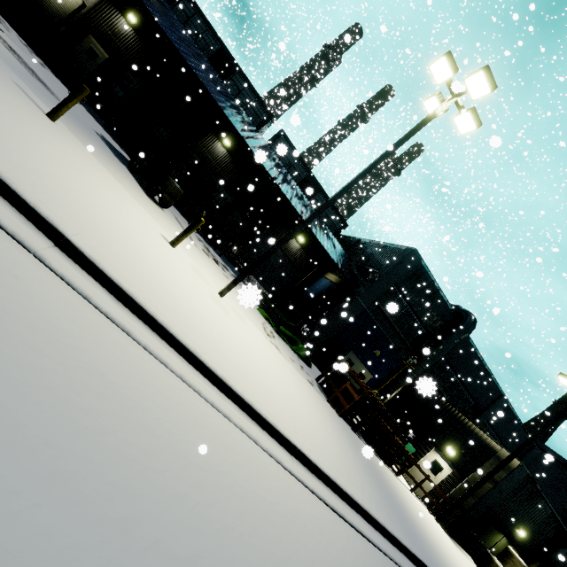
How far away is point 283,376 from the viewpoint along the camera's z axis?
838 centimetres

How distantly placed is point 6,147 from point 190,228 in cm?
436

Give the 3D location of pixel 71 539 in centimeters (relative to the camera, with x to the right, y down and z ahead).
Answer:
(-128, 155, 171)

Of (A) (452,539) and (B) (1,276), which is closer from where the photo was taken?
(B) (1,276)

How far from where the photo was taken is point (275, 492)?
3984 millimetres

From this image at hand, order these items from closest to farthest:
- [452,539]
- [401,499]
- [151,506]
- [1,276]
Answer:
[151,506], [1,276], [401,499], [452,539]

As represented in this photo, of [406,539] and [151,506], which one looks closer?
[151,506]

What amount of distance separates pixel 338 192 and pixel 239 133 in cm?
1019

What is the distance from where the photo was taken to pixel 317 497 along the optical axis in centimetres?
505

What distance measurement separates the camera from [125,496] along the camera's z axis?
7.11 feet

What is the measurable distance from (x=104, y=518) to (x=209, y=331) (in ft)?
12.2

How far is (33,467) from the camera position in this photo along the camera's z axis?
5.93 ft

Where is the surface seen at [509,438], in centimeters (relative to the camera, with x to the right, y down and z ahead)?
(2044, 1396, 2559)

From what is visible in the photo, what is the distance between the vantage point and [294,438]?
5254mm

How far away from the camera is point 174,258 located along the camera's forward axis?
24.6 ft

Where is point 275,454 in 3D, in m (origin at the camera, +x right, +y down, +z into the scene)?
(-0.14, 2.81, 4.65)

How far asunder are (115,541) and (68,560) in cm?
32

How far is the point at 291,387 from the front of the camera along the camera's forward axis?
8.09 meters

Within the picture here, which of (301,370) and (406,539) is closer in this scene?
(406,539)

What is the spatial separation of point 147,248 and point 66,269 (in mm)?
2706

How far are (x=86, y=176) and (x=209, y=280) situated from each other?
13.8ft

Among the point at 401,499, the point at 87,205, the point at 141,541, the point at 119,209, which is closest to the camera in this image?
the point at 141,541

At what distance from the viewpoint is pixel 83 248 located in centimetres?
371
